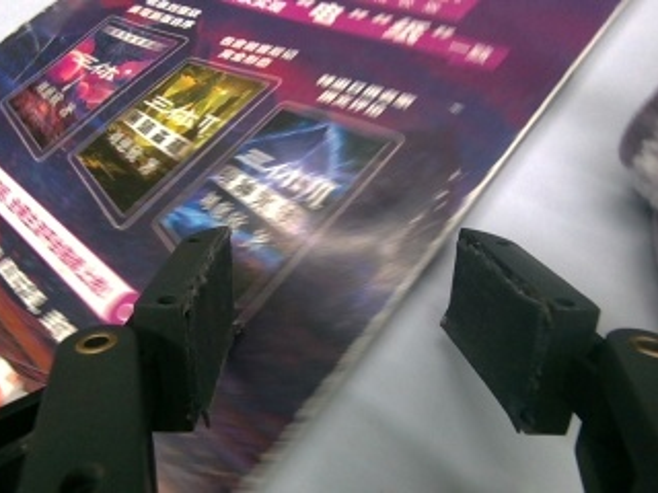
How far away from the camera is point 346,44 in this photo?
15.7 cm

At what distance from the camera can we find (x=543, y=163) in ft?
0.437

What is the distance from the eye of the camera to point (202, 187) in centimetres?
13.2

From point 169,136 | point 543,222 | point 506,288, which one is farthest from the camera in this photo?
point 169,136

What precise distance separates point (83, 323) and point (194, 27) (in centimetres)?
12.1

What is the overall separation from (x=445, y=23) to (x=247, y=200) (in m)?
0.096

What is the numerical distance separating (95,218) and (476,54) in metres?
0.132

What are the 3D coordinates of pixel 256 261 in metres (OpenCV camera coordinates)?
(-0.020, 0.004, 0.118)

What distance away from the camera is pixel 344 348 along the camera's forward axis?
0.106 m

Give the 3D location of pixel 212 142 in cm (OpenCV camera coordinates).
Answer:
(-3.7, -3.3, 14.1)

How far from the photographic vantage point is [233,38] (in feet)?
0.543

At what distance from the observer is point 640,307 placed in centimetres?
11.0

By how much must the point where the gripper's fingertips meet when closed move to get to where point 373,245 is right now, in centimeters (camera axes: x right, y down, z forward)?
(0.9, -0.7, 0.5)

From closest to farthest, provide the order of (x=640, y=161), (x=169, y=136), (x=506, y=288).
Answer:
(x=506, y=288) → (x=640, y=161) → (x=169, y=136)

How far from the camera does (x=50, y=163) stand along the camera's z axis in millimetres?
144

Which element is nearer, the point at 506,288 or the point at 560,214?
the point at 506,288

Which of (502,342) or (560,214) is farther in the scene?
(560,214)

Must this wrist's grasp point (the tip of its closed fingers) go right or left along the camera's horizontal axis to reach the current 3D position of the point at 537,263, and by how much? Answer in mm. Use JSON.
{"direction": "right", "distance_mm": 34}

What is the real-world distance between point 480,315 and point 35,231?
127 mm

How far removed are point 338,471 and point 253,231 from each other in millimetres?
63

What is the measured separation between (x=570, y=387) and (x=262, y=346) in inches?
2.57

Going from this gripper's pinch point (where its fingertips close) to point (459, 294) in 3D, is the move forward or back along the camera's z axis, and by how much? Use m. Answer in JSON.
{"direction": "back", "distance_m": 0.020}

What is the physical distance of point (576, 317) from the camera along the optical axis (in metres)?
0.068

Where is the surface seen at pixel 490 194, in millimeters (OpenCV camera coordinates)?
(46, -15, 130)

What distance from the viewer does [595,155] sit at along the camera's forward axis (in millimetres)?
133

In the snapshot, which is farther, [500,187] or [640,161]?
[500,187]

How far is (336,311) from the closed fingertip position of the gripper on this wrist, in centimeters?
1.0
